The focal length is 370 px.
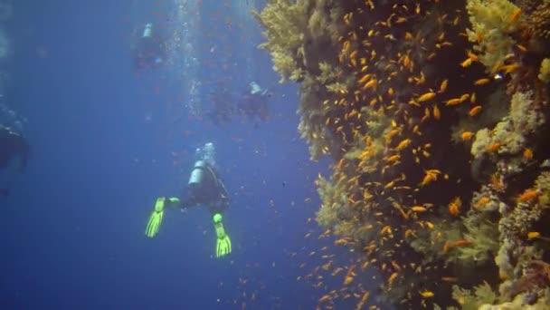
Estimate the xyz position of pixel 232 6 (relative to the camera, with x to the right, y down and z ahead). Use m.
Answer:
(-3.37, -11.60, 29.00)

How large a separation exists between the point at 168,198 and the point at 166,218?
197 feet

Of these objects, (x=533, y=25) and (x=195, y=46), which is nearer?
(x=533, y=25)

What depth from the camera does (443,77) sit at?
4.59m

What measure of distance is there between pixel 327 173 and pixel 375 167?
35934 millimetres

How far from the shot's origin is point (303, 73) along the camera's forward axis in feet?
22.0

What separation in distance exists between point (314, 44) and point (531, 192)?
4126 millimetres

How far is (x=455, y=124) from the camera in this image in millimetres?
4652

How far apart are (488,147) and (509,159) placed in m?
0.24

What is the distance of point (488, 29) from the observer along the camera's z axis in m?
3.36

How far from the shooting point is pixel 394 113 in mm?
5043

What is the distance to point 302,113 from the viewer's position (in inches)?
296

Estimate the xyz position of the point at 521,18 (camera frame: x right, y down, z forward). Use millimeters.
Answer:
(2021, -1116, 3031)

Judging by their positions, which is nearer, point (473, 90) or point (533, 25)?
point (533, 25)

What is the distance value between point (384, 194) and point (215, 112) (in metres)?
19.8

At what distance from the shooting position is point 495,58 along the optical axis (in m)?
3.44

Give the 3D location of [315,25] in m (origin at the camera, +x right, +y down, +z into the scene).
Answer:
(0.65, -2.09, 6.00)

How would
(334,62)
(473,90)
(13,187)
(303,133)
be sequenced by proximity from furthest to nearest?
(13,187) → (303,133) → (334,62) → (473,90)

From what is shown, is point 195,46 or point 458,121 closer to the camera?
point 458,121

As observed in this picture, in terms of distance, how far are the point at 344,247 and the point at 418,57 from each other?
1016 cm

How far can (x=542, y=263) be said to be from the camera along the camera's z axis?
2900 mm

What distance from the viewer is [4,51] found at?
37.6m

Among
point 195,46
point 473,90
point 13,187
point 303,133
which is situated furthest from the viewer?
point 13,187
